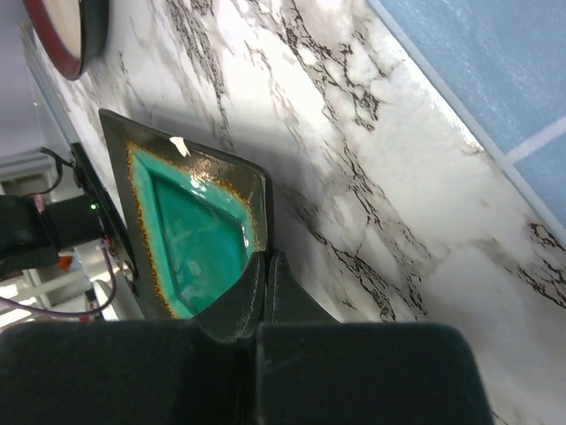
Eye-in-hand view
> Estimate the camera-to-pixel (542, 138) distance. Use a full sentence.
Pixel (542, 138) has a depth from the camera of 7.7 centimetres.
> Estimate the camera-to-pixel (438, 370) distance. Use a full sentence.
Pixel (438, 370) has a depth from the camera of 3.1 centimetres.
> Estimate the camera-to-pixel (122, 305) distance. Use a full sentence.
Pixel (122, 305) has a depth from the camera of 56.8 centimetres.
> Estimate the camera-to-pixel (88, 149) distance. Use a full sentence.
Pixel (88, 149) has a depth from the camera of 43.3 centimetres.
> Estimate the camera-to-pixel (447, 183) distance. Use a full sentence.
Pixel (447, 183) has a depth from the camera of 10.3 centimetres.
